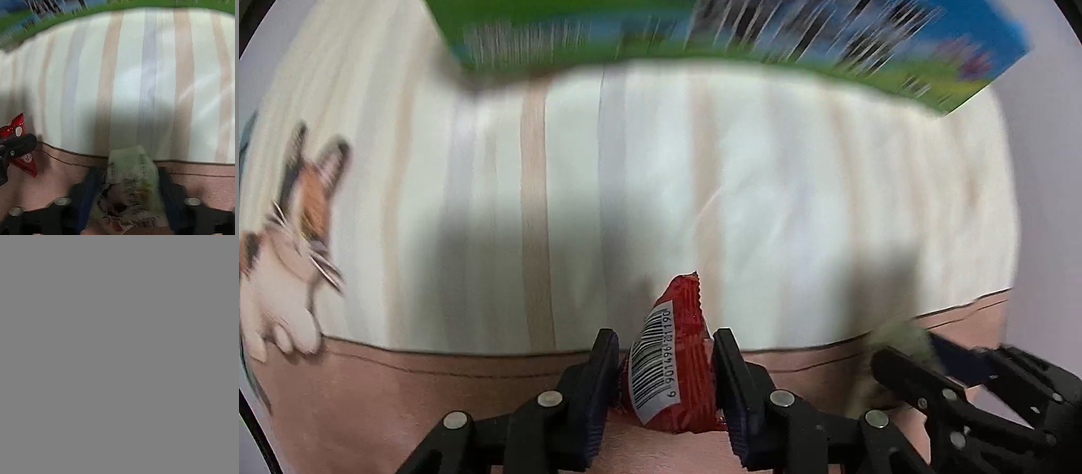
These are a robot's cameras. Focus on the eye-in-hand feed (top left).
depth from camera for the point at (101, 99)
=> 0.139 metres.
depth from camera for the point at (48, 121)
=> 0.151 metres.
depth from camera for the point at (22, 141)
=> 0.132 metres.
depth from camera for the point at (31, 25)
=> 0.157 metres.
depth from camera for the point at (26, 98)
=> 0.164 metres.
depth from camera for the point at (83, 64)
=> 0.146 metres.
